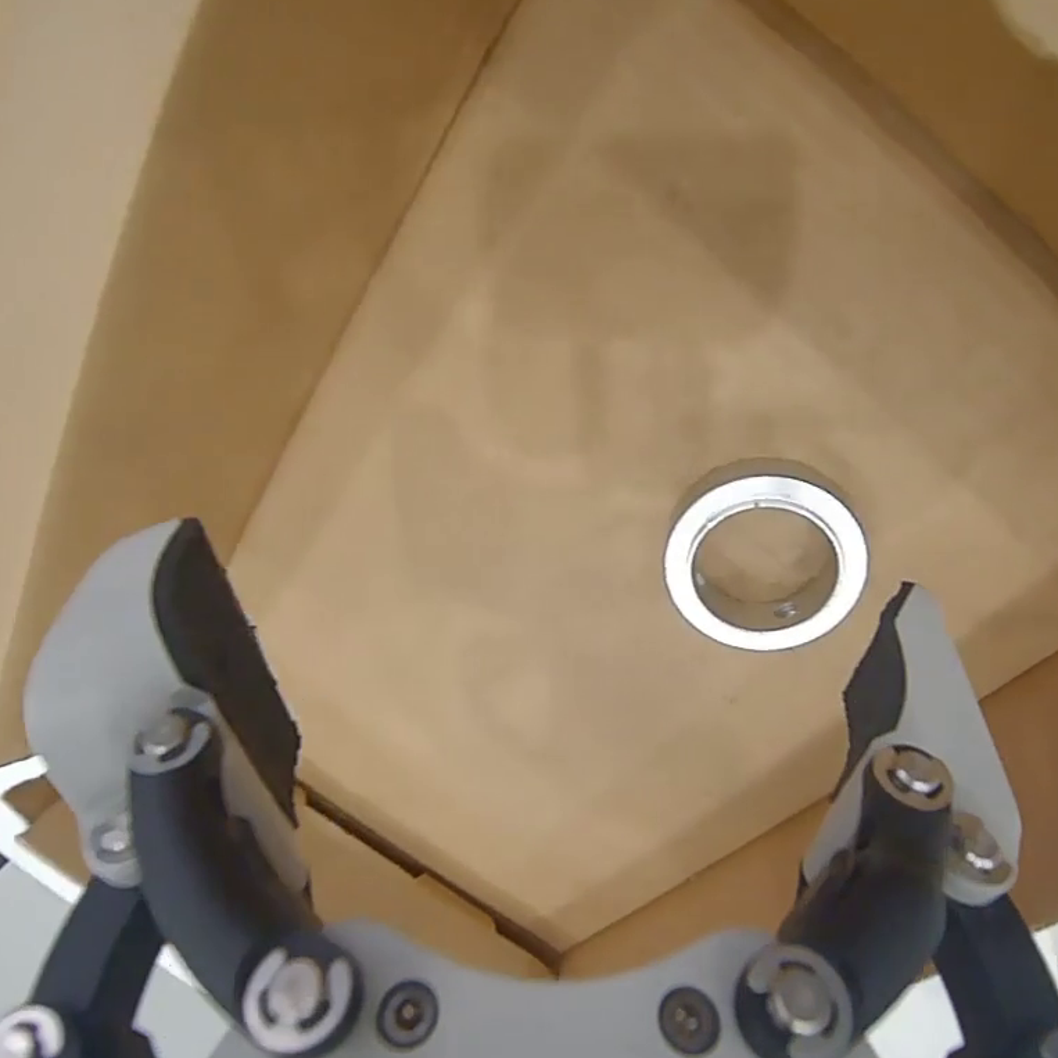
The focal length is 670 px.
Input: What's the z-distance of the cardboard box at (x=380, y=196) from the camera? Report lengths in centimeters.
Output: Approx. 15.0 centimeters
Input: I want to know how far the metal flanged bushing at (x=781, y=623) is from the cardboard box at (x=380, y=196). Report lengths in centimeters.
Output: Approx. 14.4 centimeters
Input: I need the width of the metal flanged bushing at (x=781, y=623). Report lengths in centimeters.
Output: Approx. 4.9 centimeters
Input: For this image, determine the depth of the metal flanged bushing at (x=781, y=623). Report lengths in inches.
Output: Approx. 6.9 inches
